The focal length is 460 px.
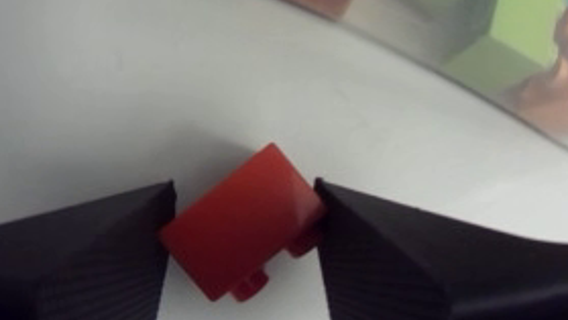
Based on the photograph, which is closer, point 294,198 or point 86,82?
point 294,198

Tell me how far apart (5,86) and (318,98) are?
9.4 centimetres

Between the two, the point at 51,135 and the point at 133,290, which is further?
the point at 51,135

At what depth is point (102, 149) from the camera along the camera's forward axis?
0.12 m

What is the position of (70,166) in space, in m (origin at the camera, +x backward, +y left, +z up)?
(-0.121, 0.060, -0.003)

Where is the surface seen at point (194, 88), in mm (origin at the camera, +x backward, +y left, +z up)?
(-127, 25, 20)

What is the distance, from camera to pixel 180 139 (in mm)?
125

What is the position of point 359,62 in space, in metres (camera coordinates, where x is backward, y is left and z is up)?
(-0.132, -0.022, 0.028)

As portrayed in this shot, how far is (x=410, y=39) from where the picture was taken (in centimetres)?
11.3

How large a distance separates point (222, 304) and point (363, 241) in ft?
0.20

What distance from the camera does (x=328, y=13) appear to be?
0.12m

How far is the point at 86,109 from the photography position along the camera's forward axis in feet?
0.40

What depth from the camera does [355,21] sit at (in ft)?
0.39

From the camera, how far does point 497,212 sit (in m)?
0.13

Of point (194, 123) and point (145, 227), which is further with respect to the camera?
point (194, 123)

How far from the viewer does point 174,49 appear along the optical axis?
12.7cm

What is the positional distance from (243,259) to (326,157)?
0.05 metres

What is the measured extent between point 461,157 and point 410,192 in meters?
0.02

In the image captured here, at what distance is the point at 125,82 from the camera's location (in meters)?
0.12

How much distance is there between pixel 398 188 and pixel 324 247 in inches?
1.56

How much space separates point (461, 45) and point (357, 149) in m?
0.04
